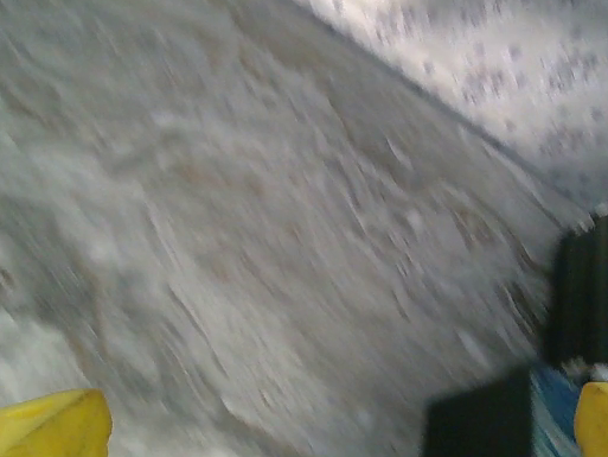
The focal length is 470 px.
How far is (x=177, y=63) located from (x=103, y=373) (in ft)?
0.758

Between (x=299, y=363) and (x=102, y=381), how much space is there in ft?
0.346

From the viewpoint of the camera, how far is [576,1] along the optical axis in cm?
41.0

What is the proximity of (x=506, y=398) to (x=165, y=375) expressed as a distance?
0.589ft

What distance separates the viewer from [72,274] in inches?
9.68

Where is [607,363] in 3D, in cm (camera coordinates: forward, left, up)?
(30.5, -21.0, -9.4)

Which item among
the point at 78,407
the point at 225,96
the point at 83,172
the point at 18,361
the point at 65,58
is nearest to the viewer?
the point at 78,407

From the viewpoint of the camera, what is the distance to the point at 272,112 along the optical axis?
0.374 m

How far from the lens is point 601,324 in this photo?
330 millimetres

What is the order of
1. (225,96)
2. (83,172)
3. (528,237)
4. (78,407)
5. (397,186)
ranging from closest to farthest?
(78,407) → (83,172) → (225,96) → (397,186) → (528,237)

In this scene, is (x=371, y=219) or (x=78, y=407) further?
(x=371, y=219)

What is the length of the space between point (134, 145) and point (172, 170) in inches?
1.09

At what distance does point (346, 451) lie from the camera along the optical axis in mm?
259

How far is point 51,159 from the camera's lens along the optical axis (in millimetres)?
273

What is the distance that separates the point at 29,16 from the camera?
1.042 ft

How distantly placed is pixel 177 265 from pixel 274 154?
0.120 meters

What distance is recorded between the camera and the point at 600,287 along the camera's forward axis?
35.5 cm

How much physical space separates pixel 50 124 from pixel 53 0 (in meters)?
0.110

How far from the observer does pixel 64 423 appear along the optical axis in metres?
0.082

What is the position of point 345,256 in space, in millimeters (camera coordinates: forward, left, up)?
(331, -30, -20)

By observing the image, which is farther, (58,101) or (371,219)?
(371,219)

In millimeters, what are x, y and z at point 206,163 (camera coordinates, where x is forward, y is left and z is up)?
(321, 65, 44)

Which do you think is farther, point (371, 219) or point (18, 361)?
point (371, 219)
